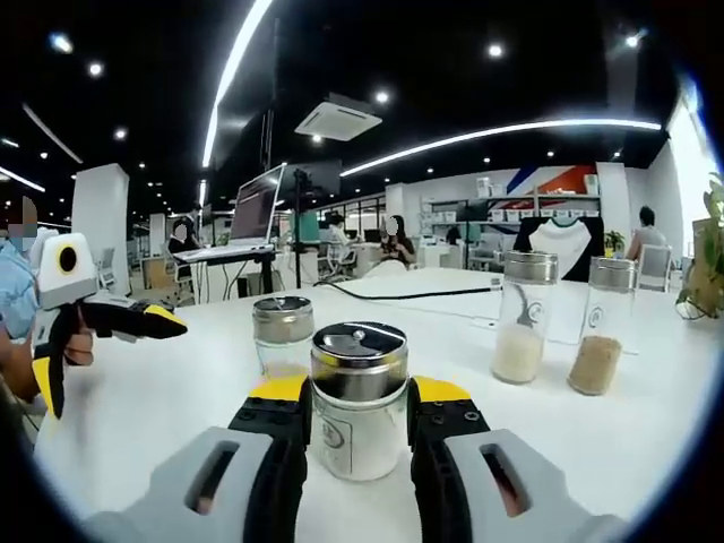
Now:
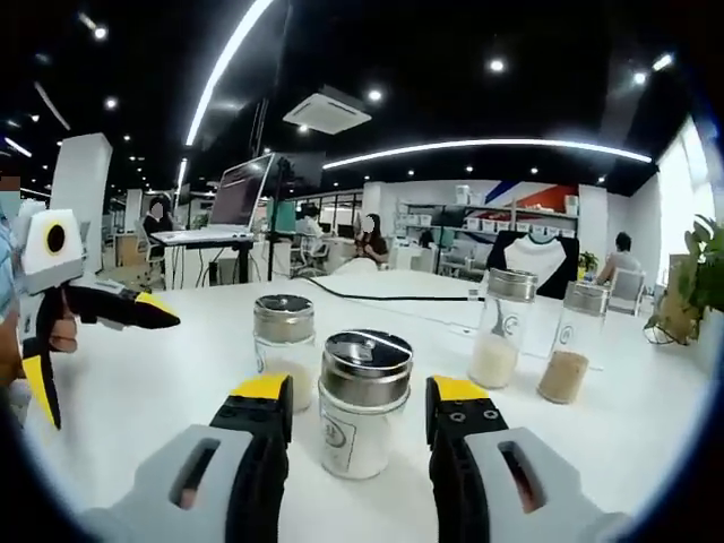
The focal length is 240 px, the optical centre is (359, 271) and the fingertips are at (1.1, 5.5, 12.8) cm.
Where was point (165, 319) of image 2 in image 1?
[173, 328]
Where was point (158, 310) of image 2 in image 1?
[166, 320]
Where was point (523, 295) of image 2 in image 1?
[542, 277]
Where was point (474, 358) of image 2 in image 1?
[497, 351]
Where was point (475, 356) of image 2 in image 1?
[498, 350]
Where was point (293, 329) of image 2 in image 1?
[293, 328]
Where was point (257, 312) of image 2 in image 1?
[255, 314]
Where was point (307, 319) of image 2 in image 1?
[306, 317]
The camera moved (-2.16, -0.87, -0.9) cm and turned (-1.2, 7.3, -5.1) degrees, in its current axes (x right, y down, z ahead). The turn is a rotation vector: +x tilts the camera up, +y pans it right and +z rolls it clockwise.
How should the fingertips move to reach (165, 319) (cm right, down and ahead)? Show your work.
Same point in image 1: (173, 328)
Lens distortion: large, but it has little effect on this depth
With the camera's turn undone = (173, 328) rotated by (1.2, -7.3, 5.1) degrees = (115, 309)
Shift in x = 115 - 165 = -50 px
Pixels from centre = 115 - 359 = -244 px
Depth = (focal length · move right - pixels from centre · move ahead) / shift = (240 · (-2.16) - (-244) · (-0.9)) / (-50) = (-518.4 - 219.6) / (-50) = -738 / (-50) = 14.8 cm
Right of the camera ≈ -16.2 cm
Down from the camera ≈ 4.0 cm
Offset = (right, down, depth) - fingertips = (-16.2, 4.0, 14.8) - (1.1, 5.5, 12.8) = (-17.3, -1.5, 2.0) cm
Is that point where the fingertips would close? no
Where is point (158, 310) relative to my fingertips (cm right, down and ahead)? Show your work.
Same point in image 1: (166, 320)
Lens distortion: large, but it has little effect on this depth
With the camera's turn undone = (166, 320) rotated by (1.2, -7.3, 5.1) degrees = (106, 300)
Shift in x = 106 - 158 = -52 px
Pixels from centre = 106 - 359 = -253 px
Depth = (focal length · move right - pixels from centre · move ahead) / shift = (240 · (-2.16) - (-253) · (-0.9)) / (-52) = (-518.4 - 227.7) / (-52) = -746.1 / (-52) = 14.3 cm
Right of the camera ≈ -16.5 cm
Down from the camera ≈ 3.2 cm
Offset = (right, down, depth) - fingertips = (-16.5, 3.2, 14.3) - (1.1, 5.5, 12.8) = (-17.6, -2.3, 1.5) cm
Is that point where the fingertips would close? no
